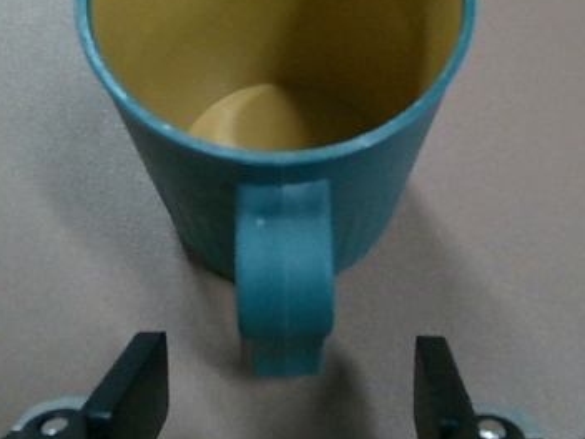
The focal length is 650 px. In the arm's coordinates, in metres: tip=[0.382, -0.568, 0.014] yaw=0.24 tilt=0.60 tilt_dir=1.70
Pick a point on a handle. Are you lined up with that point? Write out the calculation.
Handle: pixel (283, 273)
Going straight down, the gripper lands at: (290, 387)
Error right in the image ≈ -0.002 m
Error up in the image ≈ 0.010 m
Image right, in the arm's axes = (cos(yaw), sin(yaw)) = (cos(0.24), sin(0.24)) = (0.971, 0.238)
Image up, in the arm's axes = (-sin(yaw), cos(yaw)) = (-0.238, 0.971)
Move = error right × image right + error up × image up = -0.002 × (0.971, 0.238) + 0.010 × (-0.238, 0.971) = (-0.004, 0.009) m
Goal = tip + move = (0.382, -0.568) + (-0.004, 0.009) = (0.378, -0.559) m
Distance to move = √((-0.004)² + 0.009²) = 0.010 m
Lined up (within 0.02 m)? 0.010 < 0.02, so yes
